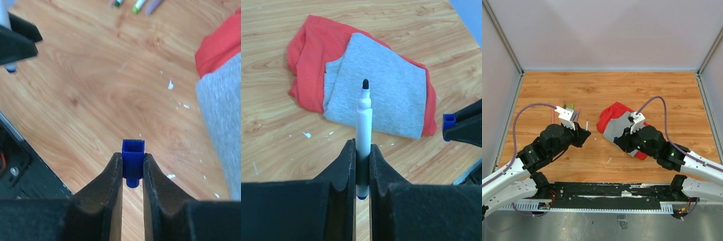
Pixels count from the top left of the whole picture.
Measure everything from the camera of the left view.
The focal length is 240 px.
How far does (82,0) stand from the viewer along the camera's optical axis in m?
0.485

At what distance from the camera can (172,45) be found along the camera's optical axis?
36.4 cm

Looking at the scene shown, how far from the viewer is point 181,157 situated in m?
0.311

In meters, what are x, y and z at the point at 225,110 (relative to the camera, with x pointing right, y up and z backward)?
(0.125, 0.012, -0.270)

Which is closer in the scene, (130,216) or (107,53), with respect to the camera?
(130,216)

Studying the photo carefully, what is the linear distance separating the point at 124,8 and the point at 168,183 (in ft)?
1.331

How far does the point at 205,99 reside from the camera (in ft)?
0.960

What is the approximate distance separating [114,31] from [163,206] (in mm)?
403

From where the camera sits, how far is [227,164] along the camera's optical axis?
257mm

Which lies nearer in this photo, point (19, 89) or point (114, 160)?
point (114, 160)

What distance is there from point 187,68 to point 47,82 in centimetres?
27.1

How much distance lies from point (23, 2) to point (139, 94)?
410 millimetres

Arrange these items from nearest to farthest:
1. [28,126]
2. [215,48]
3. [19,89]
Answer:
[215,48]
[28,126]
[19,89]

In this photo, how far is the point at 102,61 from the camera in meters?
0.418

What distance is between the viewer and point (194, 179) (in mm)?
295

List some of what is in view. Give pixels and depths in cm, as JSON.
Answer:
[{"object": "loose pens", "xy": [142, 0], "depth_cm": 40.5}, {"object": "small blue plastic cap", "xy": [132, 155], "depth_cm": 13.3}]

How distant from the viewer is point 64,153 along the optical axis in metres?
0.401

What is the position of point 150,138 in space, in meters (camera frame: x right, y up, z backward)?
(0.044, -0.026, -0.338)
